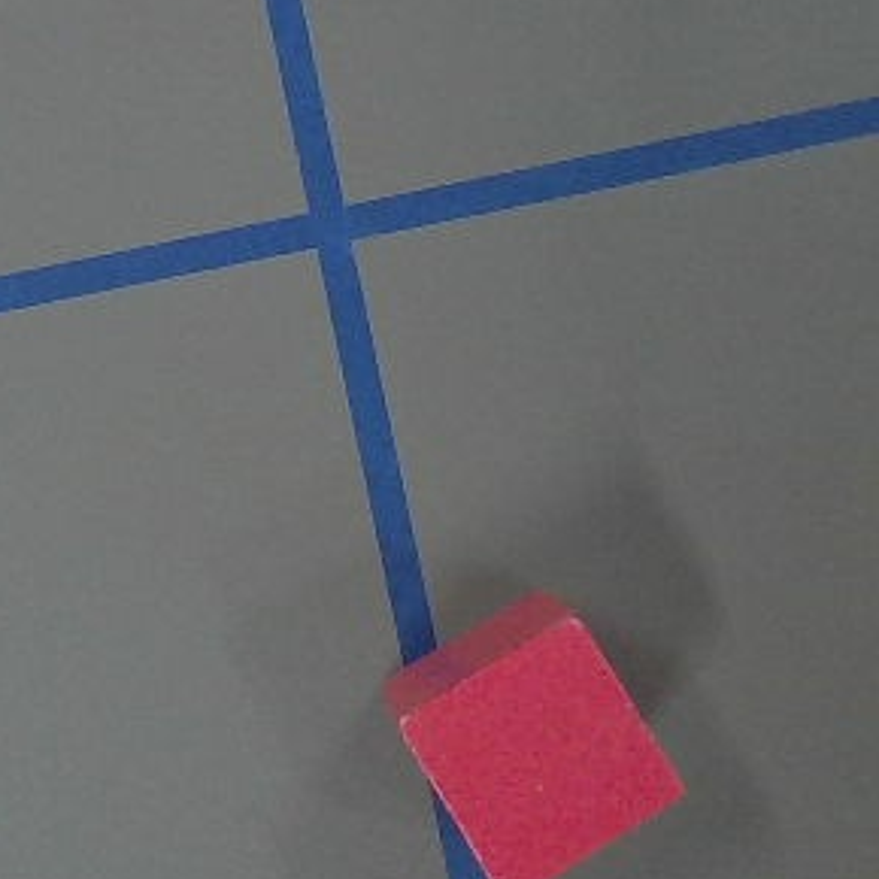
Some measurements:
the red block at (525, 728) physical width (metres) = 0.051
